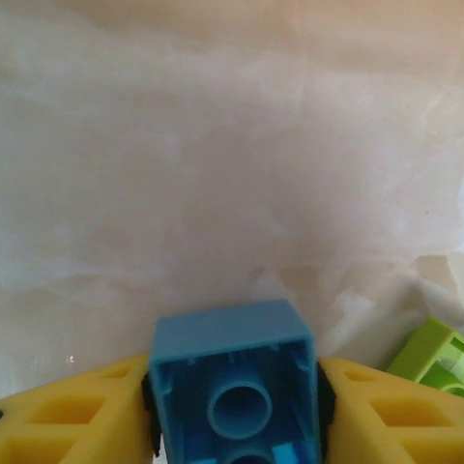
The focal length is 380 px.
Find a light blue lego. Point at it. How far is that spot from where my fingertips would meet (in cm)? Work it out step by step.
Where the fingertips would meet: at (238, 374), depth ≈ 9.4 cm
Light blue lego: at (234, 369), depth ≈ 7.7 cm
Ahead = object depth − fingertip depth = 7.7 − 9.4 = -1.7 cm
Right of the fingertips ≈ -0.1 cm
Down from the fingertips ≈ -0.7 cm
Total distance = √(ahead² + right² + down²) = √((-1.7)² + (-0.1)² + (-0.7)²) = 1.8 cm
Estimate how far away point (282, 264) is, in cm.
9.5
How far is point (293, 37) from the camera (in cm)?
8.5
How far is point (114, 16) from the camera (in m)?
0.080
